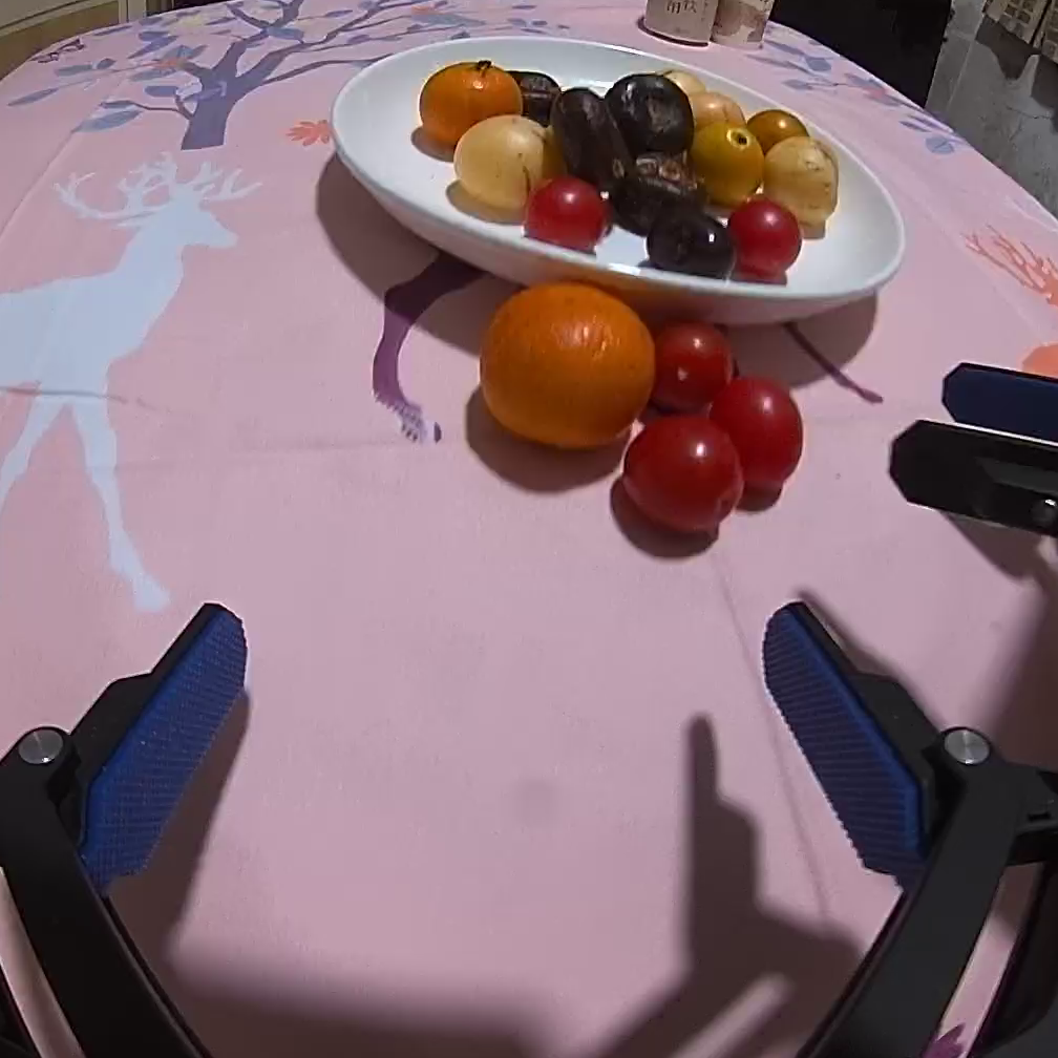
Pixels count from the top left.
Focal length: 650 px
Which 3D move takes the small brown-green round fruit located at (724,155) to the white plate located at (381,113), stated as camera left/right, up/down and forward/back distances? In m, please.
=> Left: 0.150 metres, then up: 0.028 metres, then forward: 0.020 metres.
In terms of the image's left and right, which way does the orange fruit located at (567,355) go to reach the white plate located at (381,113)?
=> Left.
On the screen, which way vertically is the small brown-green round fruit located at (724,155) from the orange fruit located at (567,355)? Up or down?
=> Up.
